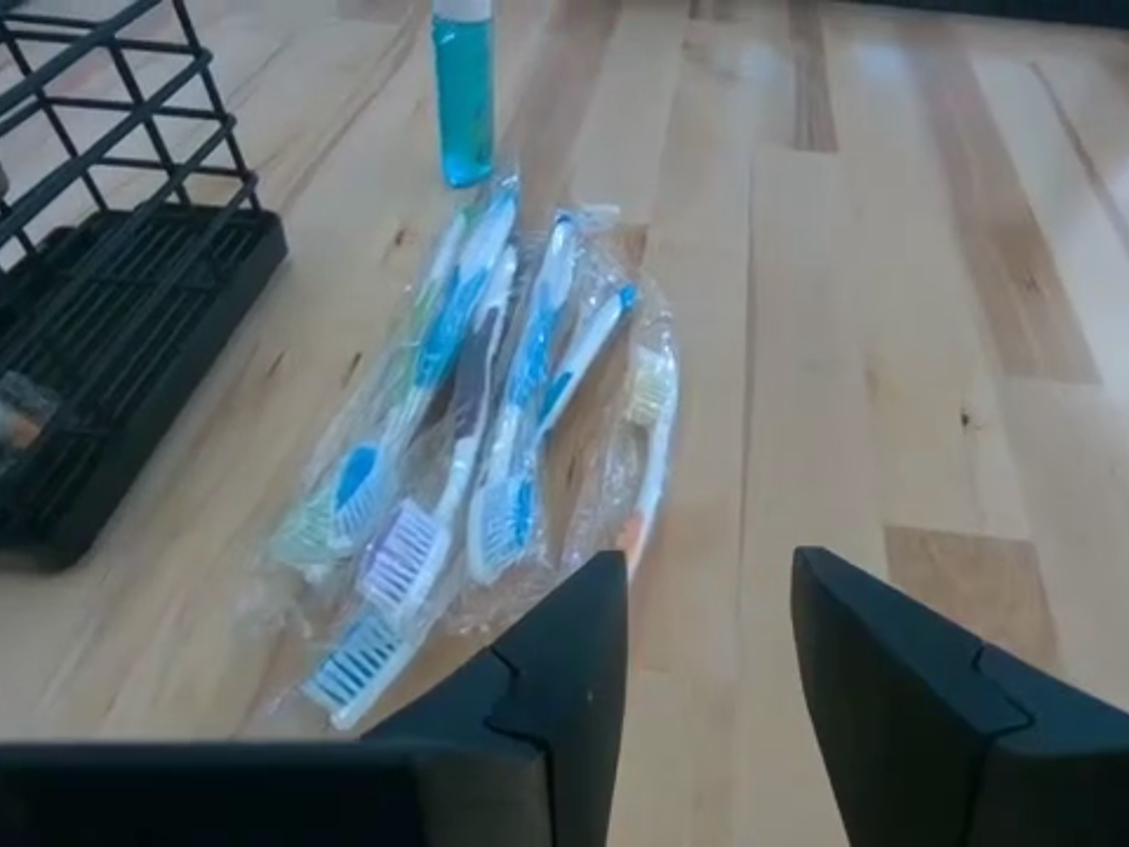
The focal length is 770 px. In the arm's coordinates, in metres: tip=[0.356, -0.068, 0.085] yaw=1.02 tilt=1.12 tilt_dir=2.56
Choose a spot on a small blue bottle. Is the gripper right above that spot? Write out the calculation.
Small blue bottle: at (471, 71)
Going straight down, the gripper lands at: (668, 793)
Error right in the image ≈ -0.080 m
Error up in the image ≈ 0.257 m
Image right, in the arm's axes = (cos(yaw), sin(yaw)) = (cos(1.02), sin(1.02)) = (0.523, 0.852)
Image up, in the arm's axes = (-sin(yaw), cos(yaw)) = (-0.852, 0.523)
Move = error right × image right + error up × image up = -0.080 × (0.523, 0.852) + 0.257 × (-0.852, 0.523) = (-0.261, 0.066) m
Target = tip + move = (0.356, -0.068) + (-0.261, 0.066) = (0.095, -0.002) m
Length of the move = √((-0.261)² + 0.066²) = 0.269 m
Lined up (within 0.02 m)? 0.269 ≥ 0.02, so no
